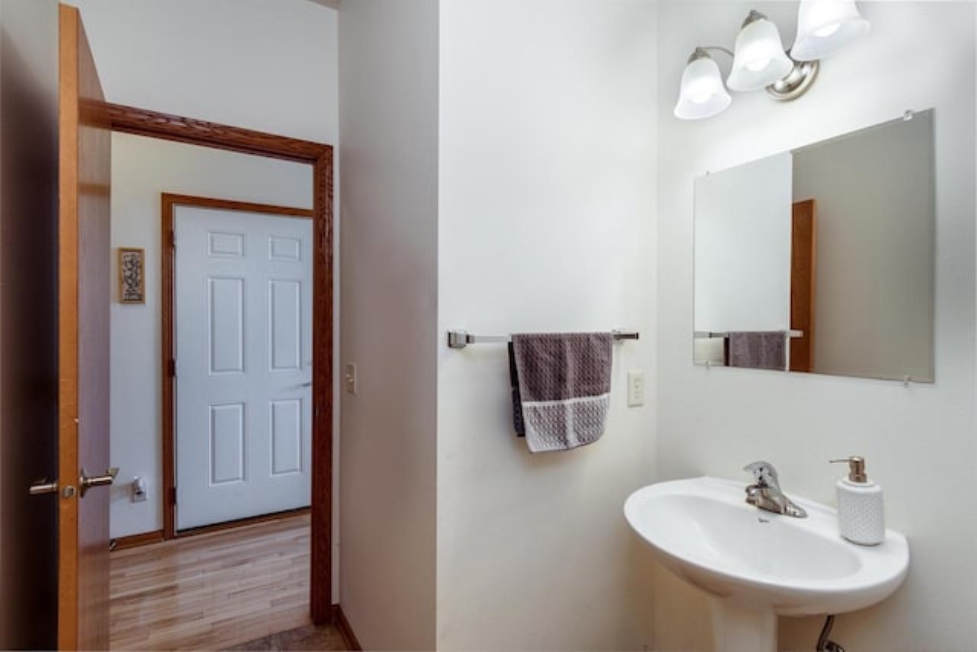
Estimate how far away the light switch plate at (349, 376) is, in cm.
189.6
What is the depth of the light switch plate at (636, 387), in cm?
158.6
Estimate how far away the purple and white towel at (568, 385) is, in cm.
131.5
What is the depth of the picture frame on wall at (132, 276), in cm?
263.7
